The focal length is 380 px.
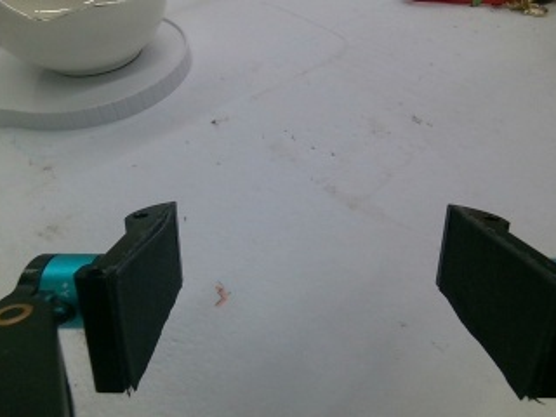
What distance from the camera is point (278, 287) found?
18.7cm

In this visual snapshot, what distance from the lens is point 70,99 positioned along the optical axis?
0.275 meters

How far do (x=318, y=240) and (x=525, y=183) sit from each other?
0.463 feet

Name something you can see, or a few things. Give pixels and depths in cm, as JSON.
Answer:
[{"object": "bowl", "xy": [70, 30], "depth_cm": 23.9}]

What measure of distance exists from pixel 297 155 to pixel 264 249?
0.081 m

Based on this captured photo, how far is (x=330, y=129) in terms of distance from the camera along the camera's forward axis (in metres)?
0.276

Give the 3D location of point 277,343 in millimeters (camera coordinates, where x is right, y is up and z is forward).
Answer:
(-1, -60, 168)

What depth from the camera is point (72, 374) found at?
156 millimetres

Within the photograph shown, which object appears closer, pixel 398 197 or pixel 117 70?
pixel 398 197

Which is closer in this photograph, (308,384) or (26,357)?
(26,357)

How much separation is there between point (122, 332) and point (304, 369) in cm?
10.9

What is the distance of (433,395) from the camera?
153mm

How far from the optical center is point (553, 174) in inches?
9.60

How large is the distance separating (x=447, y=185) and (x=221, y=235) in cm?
14.3

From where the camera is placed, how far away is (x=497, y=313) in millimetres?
81

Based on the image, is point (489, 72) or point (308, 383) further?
point (489, 72)

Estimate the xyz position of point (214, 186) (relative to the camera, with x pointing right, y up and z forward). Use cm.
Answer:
(-4.0, 1.4, 23.5)

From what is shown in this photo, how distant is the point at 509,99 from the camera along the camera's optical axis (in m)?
0.303
